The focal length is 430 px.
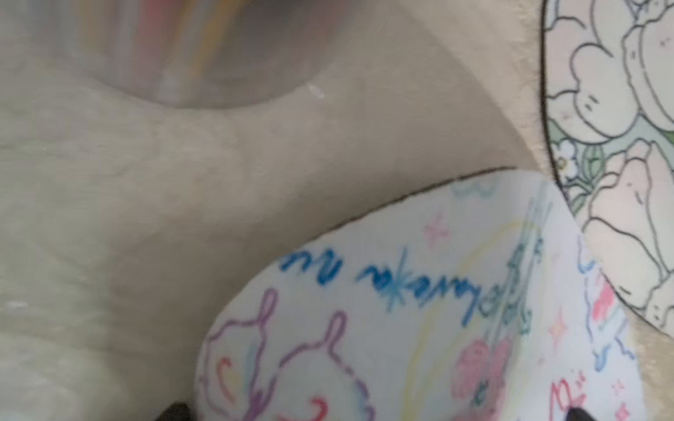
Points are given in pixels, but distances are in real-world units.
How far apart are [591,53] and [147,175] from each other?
122mm

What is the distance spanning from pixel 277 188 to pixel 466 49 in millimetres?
60

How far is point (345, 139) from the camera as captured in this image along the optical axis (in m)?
0.104

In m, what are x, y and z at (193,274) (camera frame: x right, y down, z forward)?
(-0.030, 0.012, 0.098)

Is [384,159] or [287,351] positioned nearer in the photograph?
[287,351]

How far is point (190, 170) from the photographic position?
0.096 meters

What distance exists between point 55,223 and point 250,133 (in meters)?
0.040

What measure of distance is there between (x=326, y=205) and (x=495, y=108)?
53 mm

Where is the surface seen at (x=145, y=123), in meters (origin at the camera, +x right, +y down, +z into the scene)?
(-0.038, -0.017, 0.093)

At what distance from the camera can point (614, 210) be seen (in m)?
0.124

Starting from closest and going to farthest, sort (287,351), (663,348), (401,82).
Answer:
1. (287,351)
2. (401,82)
3. (663,348)

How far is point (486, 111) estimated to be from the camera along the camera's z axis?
0.113 m

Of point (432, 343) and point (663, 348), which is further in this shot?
point (663, 348)

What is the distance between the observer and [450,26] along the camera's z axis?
109 mm

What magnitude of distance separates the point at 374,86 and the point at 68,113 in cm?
6.3

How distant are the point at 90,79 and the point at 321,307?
0.200 feet

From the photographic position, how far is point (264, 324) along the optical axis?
85mm

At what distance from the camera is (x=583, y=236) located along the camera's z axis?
12.0 centimetres

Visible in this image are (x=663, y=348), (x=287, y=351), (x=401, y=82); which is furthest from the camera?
(x=663, y=348)

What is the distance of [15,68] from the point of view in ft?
0.286

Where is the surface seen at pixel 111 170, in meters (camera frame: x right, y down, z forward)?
(-0.044, -0.008, 0.093)

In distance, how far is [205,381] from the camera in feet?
0.296
